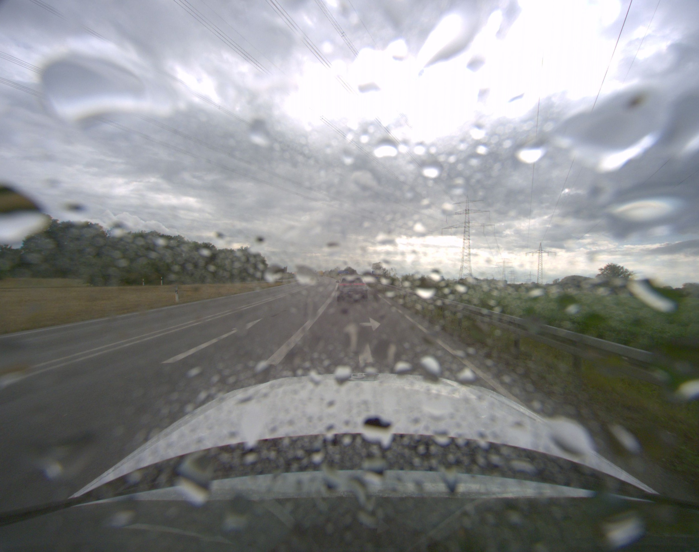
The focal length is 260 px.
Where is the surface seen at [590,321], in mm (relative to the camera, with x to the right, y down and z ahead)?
(20054, 3934, 22223)

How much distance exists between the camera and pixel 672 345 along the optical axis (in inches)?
616

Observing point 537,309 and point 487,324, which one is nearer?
point 487,324

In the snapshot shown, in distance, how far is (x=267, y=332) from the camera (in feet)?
22.8

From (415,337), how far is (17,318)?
15.0 m

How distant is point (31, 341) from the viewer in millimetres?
6296

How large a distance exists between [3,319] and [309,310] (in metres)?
11.4

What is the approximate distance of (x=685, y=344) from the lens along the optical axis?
15053 mm

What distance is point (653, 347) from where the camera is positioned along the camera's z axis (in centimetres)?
1643

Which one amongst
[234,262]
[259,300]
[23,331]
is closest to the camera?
[23,331]

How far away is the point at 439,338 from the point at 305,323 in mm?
4257

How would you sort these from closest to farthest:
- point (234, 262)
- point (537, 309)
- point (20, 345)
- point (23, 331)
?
point (20, 345)
point (23, 331)
point (537, 309)
point (234, 262)

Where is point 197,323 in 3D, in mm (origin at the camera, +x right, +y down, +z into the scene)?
(-5206, 1589, 8666)

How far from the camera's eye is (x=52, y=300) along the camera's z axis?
635 inches

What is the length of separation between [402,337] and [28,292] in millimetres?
31829

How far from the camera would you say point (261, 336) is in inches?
259

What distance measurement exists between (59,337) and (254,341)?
535 centimetres

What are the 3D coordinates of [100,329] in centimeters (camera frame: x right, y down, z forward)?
(-764, 164, 786)

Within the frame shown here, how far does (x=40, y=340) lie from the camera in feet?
20.9

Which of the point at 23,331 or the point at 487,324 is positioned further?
the point at 23,331

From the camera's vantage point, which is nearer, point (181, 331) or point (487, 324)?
point (487, 324)

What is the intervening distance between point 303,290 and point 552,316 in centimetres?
2481

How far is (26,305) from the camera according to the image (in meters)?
13.9
